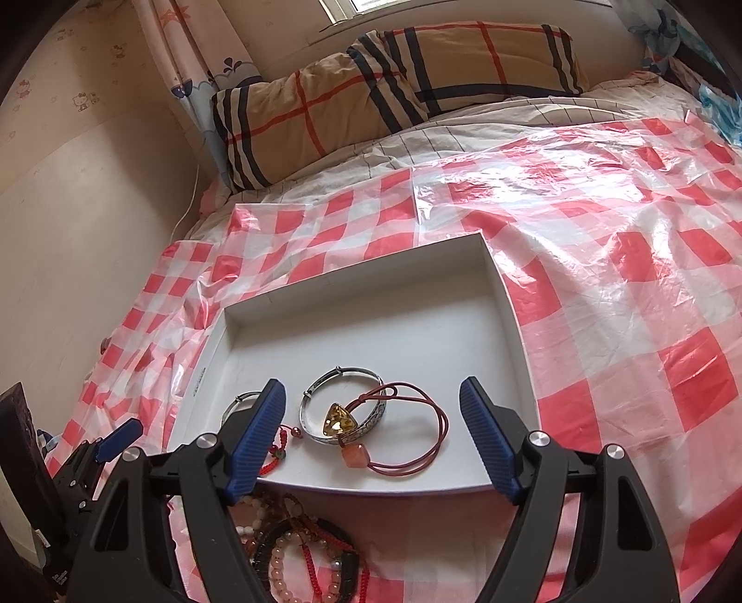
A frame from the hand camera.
- What's the 3D distance the red-and-white checked plastic sheet located at [611, 229] to the gold charm located at [338, 421] in inches? Round it.
= 11
- which is nearer, the white shallow box or the gold charm
= gold charm
